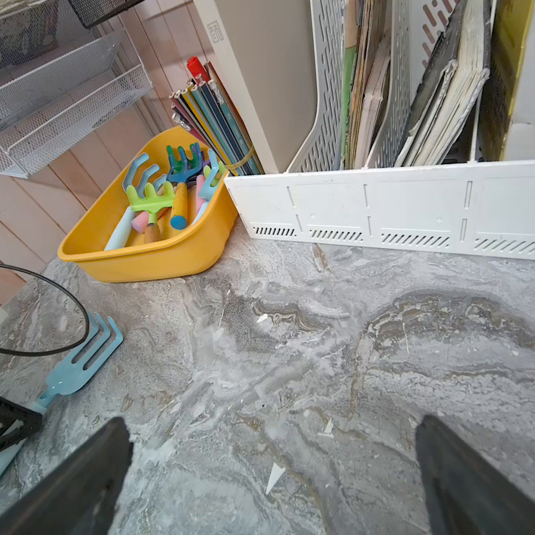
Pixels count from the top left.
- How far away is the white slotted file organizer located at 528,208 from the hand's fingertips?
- Something like 10 in.
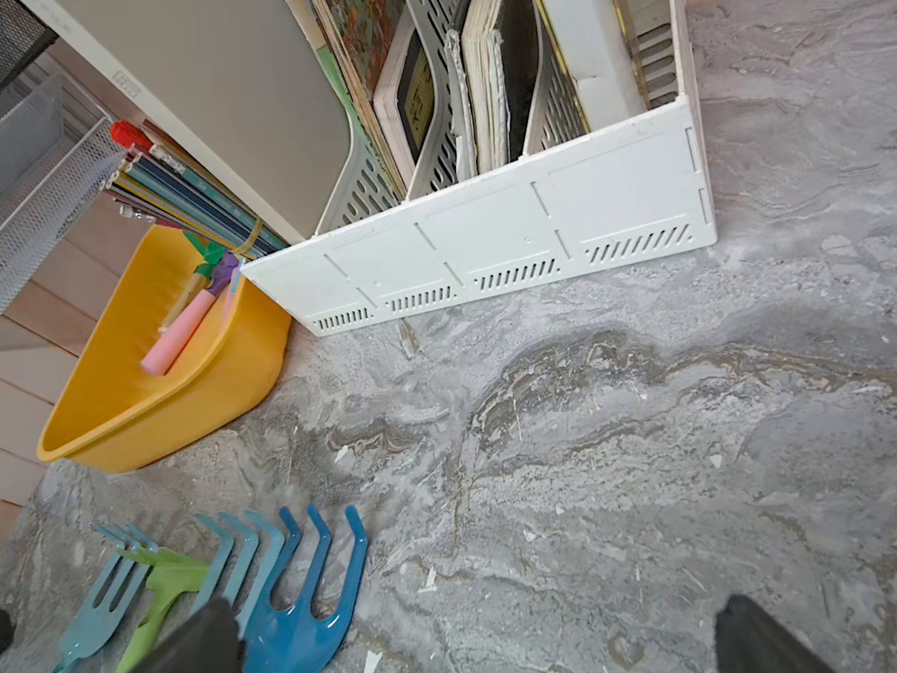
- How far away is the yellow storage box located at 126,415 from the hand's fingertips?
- Something like 16 in.
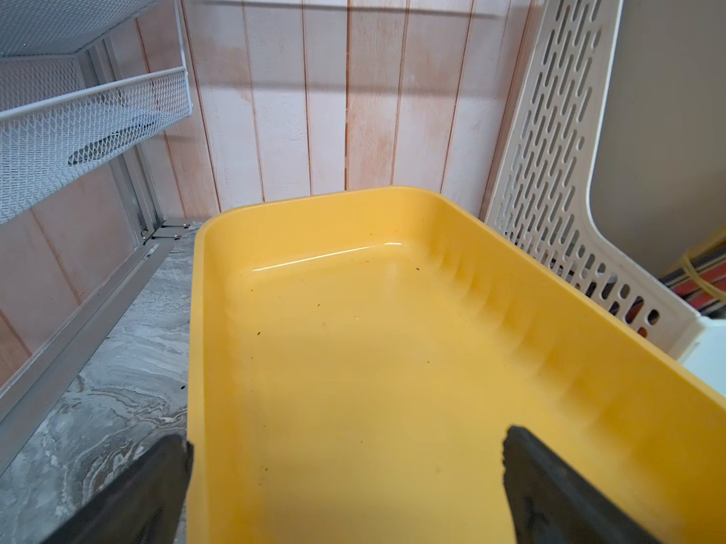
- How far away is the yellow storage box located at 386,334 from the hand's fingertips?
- Something like 8 in.
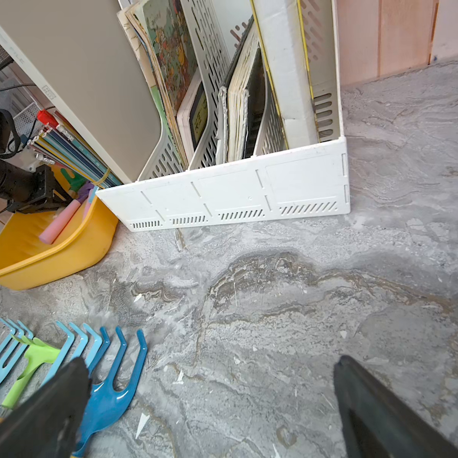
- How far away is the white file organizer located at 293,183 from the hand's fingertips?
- Something like 9 in.
